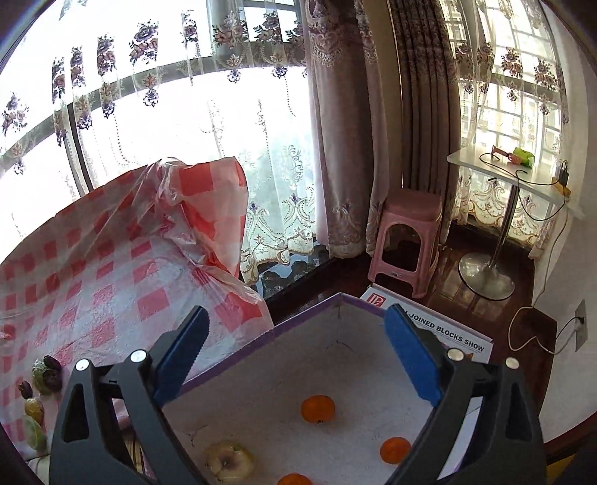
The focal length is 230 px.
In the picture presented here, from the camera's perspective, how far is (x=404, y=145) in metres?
1.192

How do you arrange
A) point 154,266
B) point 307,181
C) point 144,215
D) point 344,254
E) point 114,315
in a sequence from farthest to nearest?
point 344,254 → point 307,181 → point 144,215 → point 154,266 → point 114,315

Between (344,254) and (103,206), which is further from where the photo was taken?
(344,254)

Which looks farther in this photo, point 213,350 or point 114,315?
point 114,315

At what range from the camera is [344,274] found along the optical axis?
1292mm

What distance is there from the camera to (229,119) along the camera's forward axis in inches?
29.54

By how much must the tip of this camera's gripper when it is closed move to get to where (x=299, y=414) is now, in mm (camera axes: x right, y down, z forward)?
(2, 195, 124)

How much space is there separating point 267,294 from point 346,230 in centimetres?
51.3

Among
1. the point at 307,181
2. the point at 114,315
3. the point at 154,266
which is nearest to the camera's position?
the point at 114,315

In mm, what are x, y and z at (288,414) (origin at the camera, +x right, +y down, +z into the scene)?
(-12, 233, 255)

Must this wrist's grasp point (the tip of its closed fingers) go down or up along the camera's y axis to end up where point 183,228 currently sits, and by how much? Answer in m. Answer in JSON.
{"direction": "up", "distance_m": 0.069}

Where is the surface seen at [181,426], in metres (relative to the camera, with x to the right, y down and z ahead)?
(-0.155, 0.243, 0.206)

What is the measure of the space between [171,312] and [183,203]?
182 millimetres

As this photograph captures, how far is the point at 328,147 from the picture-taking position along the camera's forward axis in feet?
2.967

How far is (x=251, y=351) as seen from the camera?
23.8cm

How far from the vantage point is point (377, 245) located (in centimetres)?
112.1

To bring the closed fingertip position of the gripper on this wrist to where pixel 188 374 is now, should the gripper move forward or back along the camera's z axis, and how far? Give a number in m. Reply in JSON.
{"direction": "forward", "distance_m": 0.077}

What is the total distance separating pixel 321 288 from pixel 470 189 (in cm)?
124.1

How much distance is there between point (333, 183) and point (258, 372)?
0.891 metres

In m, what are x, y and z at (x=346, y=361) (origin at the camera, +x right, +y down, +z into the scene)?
(0.074, 0.177, 0.315)

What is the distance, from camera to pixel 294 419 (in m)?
0.247

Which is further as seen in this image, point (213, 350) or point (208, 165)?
point (208, 165)

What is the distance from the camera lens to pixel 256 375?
0.259m

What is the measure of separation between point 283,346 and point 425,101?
1.348 metres

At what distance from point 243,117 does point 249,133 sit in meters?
0.069

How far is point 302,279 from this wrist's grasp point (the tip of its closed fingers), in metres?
1.098

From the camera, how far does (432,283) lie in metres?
1.149
